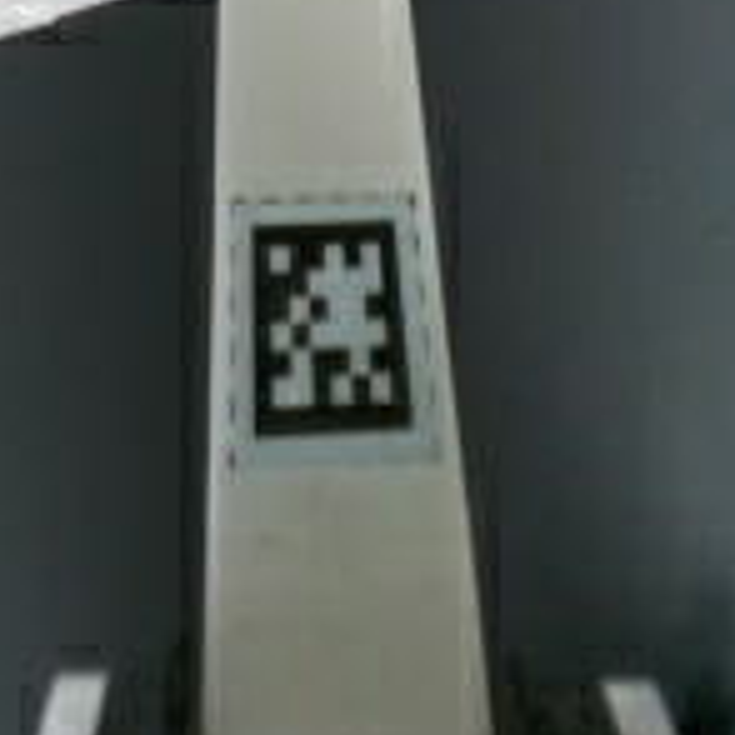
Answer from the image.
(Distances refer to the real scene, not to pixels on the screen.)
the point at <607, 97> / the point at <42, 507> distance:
24 cm
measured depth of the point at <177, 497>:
34 cm
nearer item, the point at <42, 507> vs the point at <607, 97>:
The point at <607, 97>
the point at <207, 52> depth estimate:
25 cm
